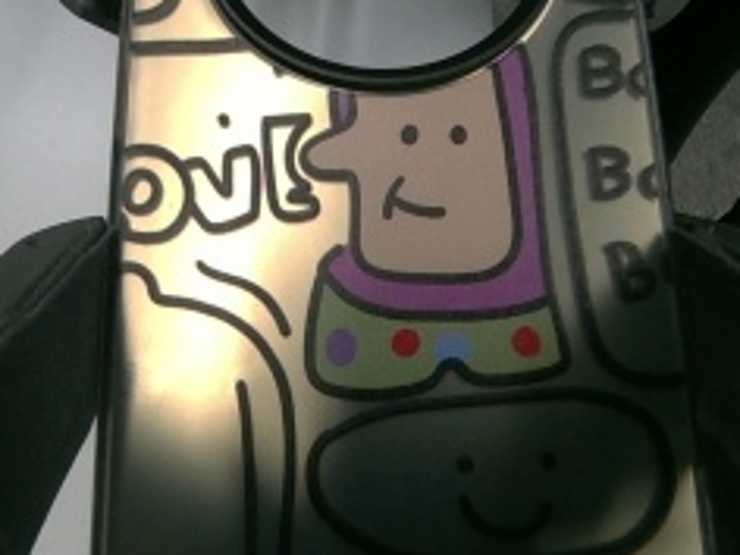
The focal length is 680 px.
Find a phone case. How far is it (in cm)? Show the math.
Location: (399, 421)
Opposite edges: (117, 213), (666, 213)
Apparent size = 666 - 117 = 549 px
Real size ≈ 7.0 cm
Distance from the camera = focal length × real size / apparent size = 680 × 7.0 / 549 = 8.7 cm
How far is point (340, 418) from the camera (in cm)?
8.0
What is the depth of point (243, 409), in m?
0.08
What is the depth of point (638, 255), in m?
0.09
